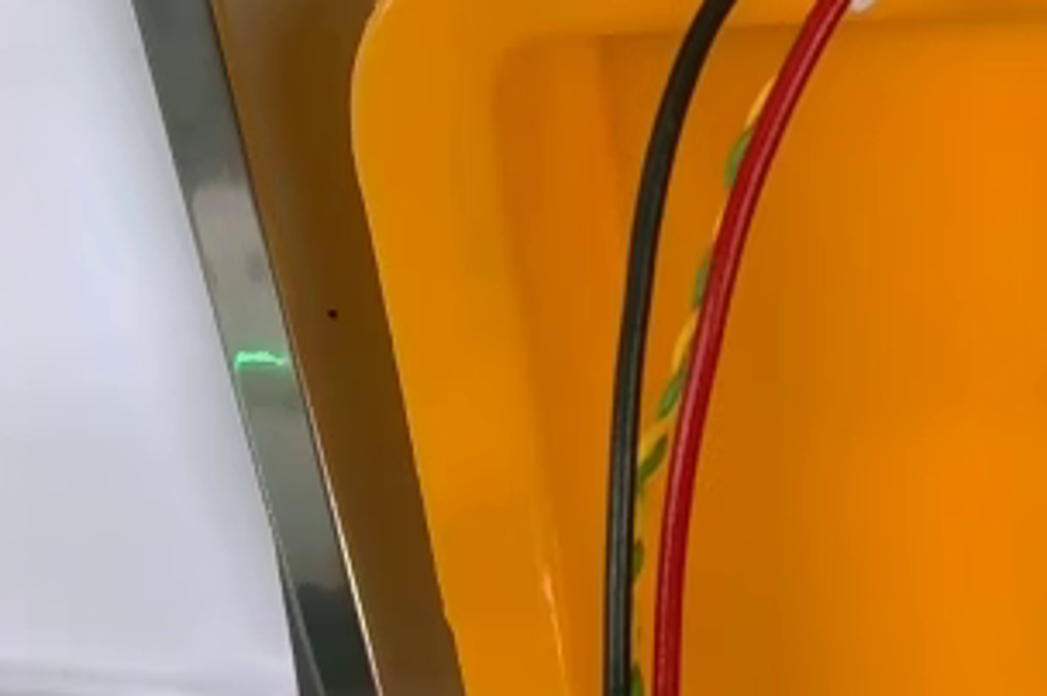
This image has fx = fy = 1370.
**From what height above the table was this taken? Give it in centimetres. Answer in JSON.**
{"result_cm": 21}

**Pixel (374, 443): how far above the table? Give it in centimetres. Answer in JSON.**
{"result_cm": 0}

